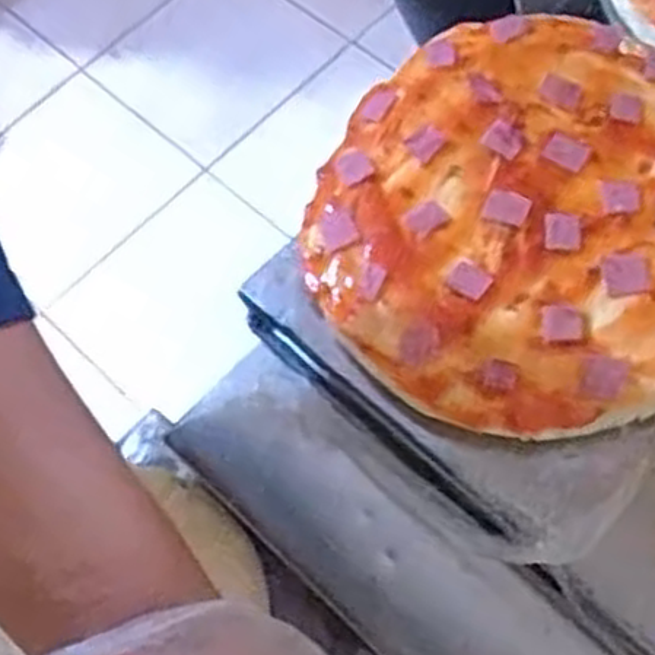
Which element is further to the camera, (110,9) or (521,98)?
(110,9)

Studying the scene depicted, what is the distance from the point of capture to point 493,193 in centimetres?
43.1

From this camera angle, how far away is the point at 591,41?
1.546ft

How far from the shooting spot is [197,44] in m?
1.668

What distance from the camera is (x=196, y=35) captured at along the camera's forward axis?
1.672m

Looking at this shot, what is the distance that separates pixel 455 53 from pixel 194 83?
120.5 centimetres

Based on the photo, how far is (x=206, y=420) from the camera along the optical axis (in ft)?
1.571

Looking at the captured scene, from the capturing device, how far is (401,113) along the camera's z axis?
0.461 metres

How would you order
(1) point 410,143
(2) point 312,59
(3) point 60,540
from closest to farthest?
(3) point 60,540 < (1) point 410,143 < (2) point 312,59

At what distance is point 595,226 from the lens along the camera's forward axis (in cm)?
42.0

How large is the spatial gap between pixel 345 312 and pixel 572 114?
0.457ft

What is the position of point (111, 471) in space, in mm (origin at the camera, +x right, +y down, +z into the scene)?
(-70, 48, 345)

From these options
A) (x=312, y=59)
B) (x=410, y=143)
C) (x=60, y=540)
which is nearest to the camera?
(x=60, y=540)

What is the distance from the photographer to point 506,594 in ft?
1.375

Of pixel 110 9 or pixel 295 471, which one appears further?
pixel 110 9

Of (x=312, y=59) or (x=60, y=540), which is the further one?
(x=312, y=59)

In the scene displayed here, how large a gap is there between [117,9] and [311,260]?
141.5 cm

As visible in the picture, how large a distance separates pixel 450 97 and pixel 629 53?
9.1cm

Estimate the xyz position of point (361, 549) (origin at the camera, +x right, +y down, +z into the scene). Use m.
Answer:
(0.016, 0.098, 0.448)

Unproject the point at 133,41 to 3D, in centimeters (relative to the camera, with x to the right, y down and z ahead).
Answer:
(-30.0, -44.9, 162.9)

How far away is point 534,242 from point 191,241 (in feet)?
3.784

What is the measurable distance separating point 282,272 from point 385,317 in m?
0.056

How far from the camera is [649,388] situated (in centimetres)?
38.8
